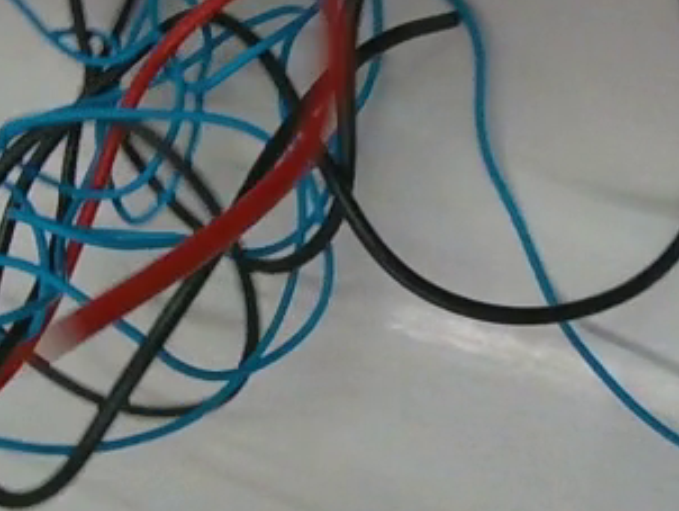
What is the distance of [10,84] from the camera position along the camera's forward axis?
0.238 metres

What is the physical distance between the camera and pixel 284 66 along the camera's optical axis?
0.188m

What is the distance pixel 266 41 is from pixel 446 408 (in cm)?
8.9

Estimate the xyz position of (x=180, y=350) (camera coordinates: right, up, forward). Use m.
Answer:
(-0.041, -0.024, 0.236)

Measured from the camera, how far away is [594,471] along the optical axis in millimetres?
186

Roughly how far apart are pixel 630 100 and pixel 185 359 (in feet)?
0.439

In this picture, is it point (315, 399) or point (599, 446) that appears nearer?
point (599, 446)

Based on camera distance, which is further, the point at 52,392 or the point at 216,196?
the point at 52,392

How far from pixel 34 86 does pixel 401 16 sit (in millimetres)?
108

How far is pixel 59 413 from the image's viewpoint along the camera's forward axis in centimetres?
26.9

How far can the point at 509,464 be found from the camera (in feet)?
0.643

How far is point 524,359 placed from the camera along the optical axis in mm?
186

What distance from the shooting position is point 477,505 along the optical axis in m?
0.204

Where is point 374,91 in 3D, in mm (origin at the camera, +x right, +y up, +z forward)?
(7, 34, 184)

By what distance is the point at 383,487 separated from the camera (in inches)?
8.50

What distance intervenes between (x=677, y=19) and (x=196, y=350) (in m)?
0.143

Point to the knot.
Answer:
[165, 208]

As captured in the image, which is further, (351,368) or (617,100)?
(351,368)
